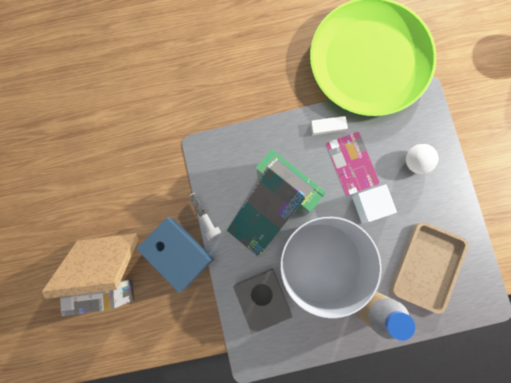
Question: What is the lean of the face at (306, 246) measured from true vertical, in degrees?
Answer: 90°

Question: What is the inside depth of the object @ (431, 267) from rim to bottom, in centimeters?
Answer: 1.0 centimeters

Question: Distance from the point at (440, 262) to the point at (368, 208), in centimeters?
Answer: 13.7 centimeters

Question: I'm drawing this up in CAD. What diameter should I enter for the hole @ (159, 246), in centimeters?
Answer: 1.4 centimeters

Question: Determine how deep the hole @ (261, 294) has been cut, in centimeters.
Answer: 3.0 centimeters

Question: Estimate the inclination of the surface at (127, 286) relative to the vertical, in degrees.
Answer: 0°

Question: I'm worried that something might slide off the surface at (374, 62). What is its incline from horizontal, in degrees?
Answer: 0°

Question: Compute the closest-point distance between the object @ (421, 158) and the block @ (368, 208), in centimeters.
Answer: 4.9 centimeters

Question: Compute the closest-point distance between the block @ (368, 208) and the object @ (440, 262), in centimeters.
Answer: 4.0 centimeters

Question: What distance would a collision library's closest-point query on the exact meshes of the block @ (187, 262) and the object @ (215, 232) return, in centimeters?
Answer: 1.4 centimeters

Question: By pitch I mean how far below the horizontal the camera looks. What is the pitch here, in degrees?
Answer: 82°

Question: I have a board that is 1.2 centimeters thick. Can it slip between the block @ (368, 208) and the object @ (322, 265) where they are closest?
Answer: yes

